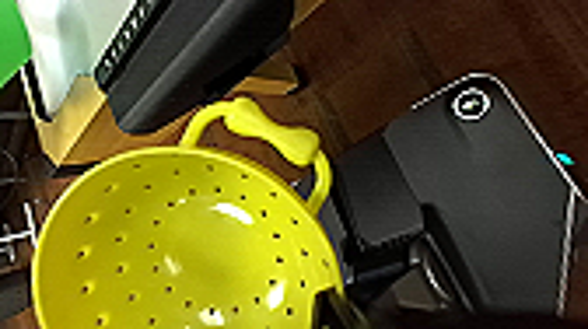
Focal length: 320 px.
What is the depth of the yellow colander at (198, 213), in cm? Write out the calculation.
Actual span: about 12.2 cm
Edges: (54, 213), (316, 213)
Span in the image = 316 - 54 = 262 px
Depth = focal length * actual span / span in the image = 320 * 12.2 / 262 = 14.9 cm
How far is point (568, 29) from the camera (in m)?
0.68
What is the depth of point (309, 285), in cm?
15.6
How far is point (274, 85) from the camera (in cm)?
95.8
